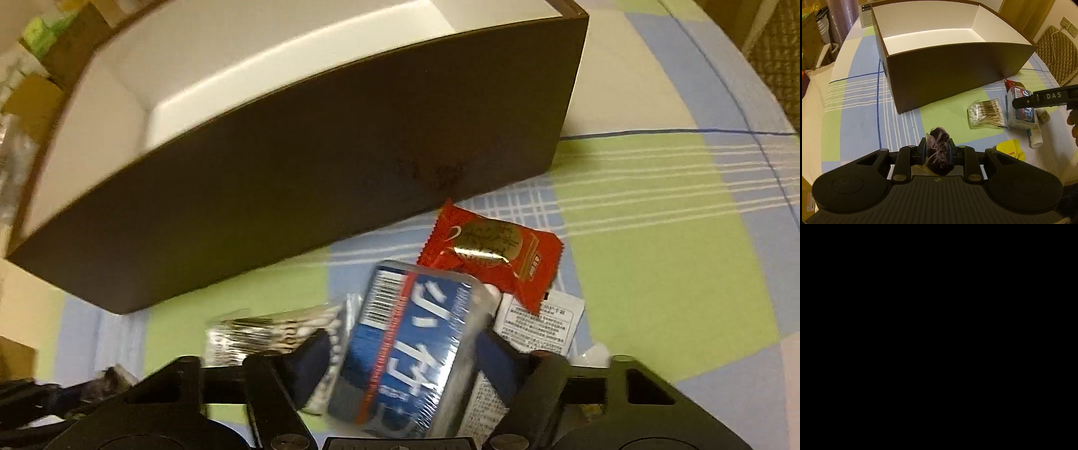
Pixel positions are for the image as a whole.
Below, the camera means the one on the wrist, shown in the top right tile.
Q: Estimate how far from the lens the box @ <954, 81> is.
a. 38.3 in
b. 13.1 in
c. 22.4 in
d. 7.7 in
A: d. 7.7 in
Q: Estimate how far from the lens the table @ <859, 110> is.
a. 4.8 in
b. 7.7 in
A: b. 7.7 in
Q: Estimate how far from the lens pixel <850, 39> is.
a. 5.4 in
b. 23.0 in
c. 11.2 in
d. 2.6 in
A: c. 11.2 in
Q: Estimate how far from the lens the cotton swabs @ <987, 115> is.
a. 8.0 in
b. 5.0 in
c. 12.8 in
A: a. 8.0 in
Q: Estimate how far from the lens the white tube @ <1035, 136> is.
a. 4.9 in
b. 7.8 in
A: b. 7.8 in
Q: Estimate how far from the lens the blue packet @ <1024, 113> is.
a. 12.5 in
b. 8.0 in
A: b. 8.0 in
